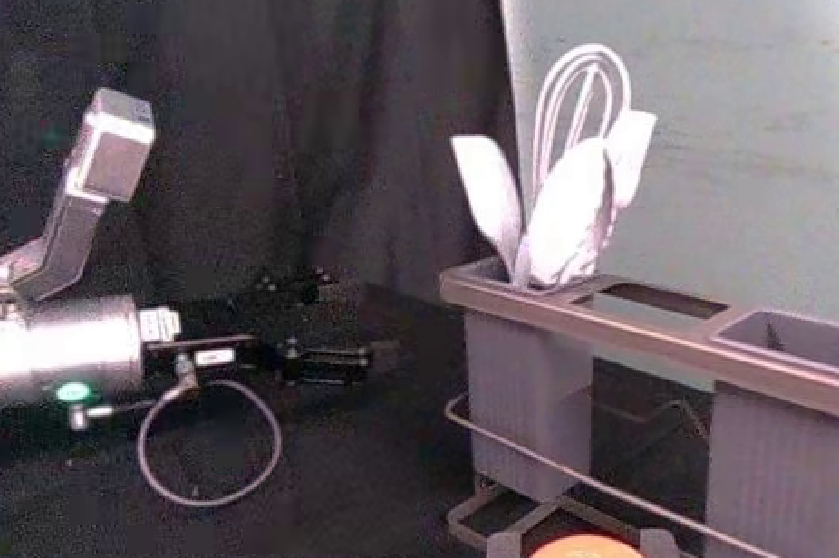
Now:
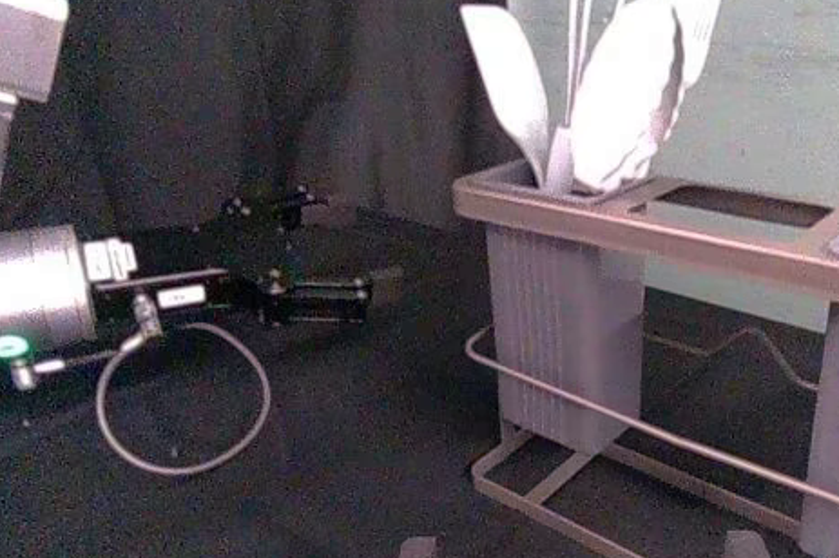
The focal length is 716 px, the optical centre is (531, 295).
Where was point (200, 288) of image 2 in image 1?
[230, 351]
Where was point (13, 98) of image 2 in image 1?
[105, 199]
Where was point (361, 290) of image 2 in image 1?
[363, 358]
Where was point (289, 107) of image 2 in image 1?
[313, 192]
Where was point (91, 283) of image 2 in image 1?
[143, 343]
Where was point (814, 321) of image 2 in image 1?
hidden
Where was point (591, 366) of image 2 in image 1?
[546, 429]
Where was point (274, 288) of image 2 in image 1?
[291, 353]
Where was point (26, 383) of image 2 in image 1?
[79, 425]
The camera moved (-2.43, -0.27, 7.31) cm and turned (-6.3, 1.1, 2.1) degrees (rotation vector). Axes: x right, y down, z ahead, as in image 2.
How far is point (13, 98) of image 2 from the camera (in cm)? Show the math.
In image 1: (105, 199)
Lens distortion: small
Without the rotation = (105, 199) rotated by (6.3, -1.1, -2.1) degrees = (73, 132)
Parallax in x = 73 − 13 = 60 px
Pixels from centre = 73 − 531 = -458 px
Depth = (focal length × move right − pixels from centre × move ahead) ÷ parallax = (716 × (-2.43) − (-458) × 7.31) ÷ 60 = (-1739.88 − (-3347.98)) ÷ 60 = 1608.1 ÷ 60 = 26.8 cm
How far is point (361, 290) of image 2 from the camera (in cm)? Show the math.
In image 1: (363, 358)
Lens distortion: small
Without the rotation = (363, 358) rotated by (6.3, -1.1, -2.1) degrees = (350, 286)
Parallax in x = 350 − 361 = -11 px
Pixels from centre = 350 − 531 = -181 px
Depth = (focal length × move right − pixels from centre × move ahead) ÷ parallax = (716 × (-2.43) − (-181) × 7.31) ÷ (-11) = (-1739.88 − (-1323.11)) ÷ (-11) = -416.77 ÷ (-11) = 37.9 cm
